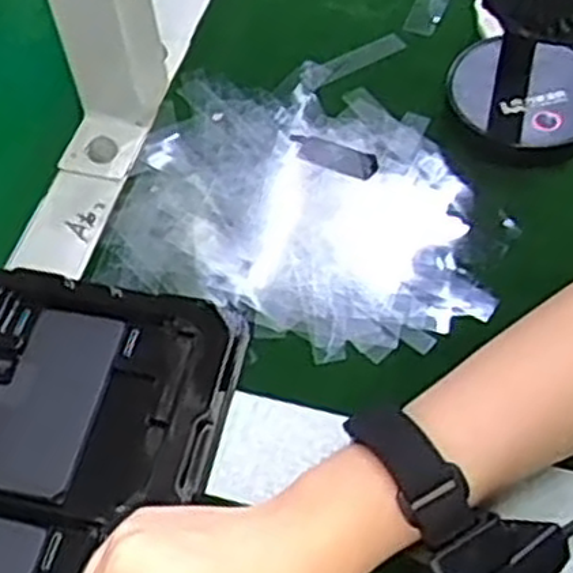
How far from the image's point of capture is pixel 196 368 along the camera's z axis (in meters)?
0.440

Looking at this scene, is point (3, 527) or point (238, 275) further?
point (238, 275)

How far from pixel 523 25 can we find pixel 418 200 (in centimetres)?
11.9

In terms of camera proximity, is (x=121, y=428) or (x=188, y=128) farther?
(x=188, y=128)

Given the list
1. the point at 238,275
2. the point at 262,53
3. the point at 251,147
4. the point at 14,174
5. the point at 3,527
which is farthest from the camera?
the point at 14,174

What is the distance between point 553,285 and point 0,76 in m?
0.500

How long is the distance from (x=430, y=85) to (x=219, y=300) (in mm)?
226

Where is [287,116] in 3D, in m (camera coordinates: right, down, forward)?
(0.001, -0.105, 0.564)

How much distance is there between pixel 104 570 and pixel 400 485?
4.56 inches

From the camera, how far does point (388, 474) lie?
0.370 meters

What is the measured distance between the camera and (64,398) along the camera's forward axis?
17.15 inches

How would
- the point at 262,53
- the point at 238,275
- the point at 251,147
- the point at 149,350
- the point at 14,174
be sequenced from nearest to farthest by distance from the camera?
1. the point at 149,350
2. the point at 238,275
3. the point at 251,147
4. the point at 262,53
5. the point at 14,174

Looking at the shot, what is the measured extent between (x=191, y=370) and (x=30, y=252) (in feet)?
0.417

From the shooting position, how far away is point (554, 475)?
0.424m

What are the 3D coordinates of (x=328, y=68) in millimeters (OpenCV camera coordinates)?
(27, -142, 592)

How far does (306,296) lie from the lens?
0.484m

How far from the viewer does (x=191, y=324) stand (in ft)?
1.468

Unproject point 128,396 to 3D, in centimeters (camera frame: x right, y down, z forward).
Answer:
(-7.3, 5.1, 43.7)

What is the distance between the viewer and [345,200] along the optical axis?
1.720 ft

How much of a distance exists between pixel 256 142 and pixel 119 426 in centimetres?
20.2

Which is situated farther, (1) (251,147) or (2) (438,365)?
(1) (251,147)

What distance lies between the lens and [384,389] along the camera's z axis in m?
0.457

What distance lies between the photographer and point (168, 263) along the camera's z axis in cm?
50.0
